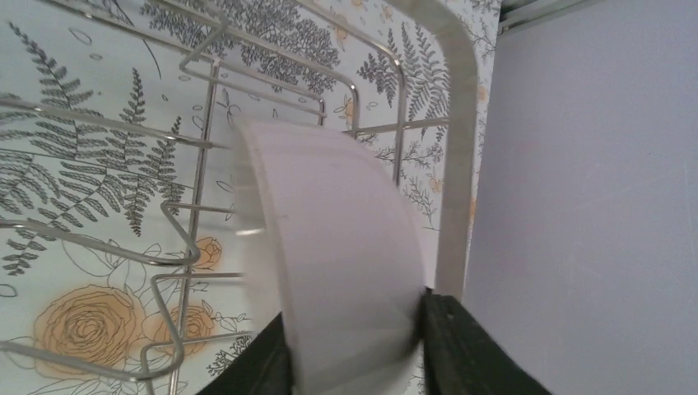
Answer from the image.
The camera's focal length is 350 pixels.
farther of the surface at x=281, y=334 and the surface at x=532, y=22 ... the surface at x=532, y=22
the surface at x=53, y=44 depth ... 0.148 m
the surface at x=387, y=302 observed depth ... 0.086 m
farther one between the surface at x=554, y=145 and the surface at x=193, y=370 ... the surface at x=554, y=145
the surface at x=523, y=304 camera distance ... 0.349 m
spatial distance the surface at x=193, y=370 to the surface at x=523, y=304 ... 0.303 m
